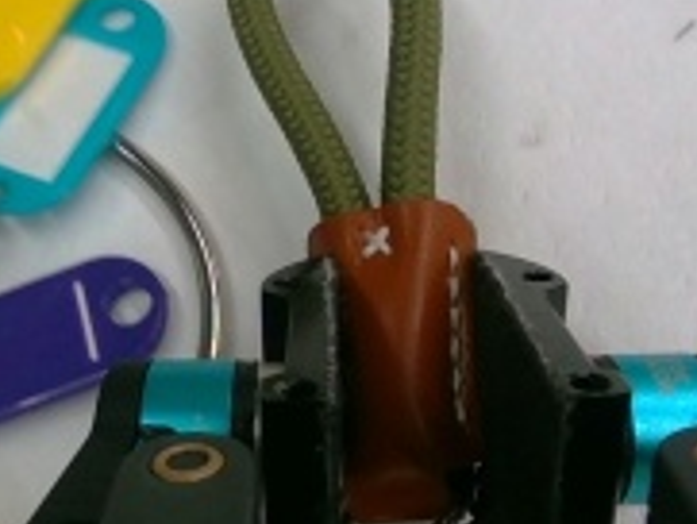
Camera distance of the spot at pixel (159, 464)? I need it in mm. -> 69 millimetres
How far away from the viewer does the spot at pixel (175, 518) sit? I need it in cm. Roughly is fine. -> 6 centimetres
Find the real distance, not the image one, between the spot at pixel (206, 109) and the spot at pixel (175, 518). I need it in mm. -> 93 millimetres
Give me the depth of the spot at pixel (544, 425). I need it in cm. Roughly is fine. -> 8 centimetres
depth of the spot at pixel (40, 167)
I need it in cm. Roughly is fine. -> 13 centimetres
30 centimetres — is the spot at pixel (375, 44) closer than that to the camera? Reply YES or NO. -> YES
